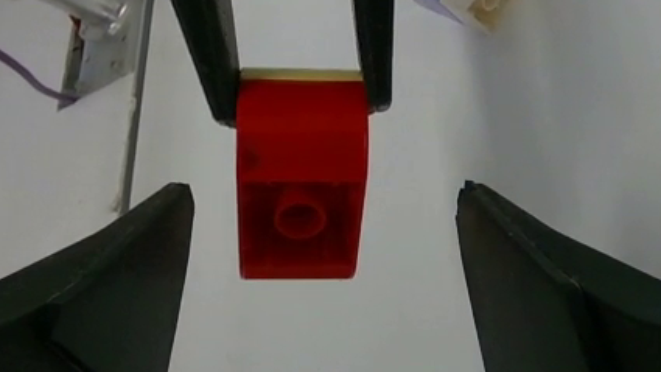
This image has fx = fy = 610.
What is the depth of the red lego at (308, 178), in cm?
14.7
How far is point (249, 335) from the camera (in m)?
0.37
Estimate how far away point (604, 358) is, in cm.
7.3
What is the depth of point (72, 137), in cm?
58.3
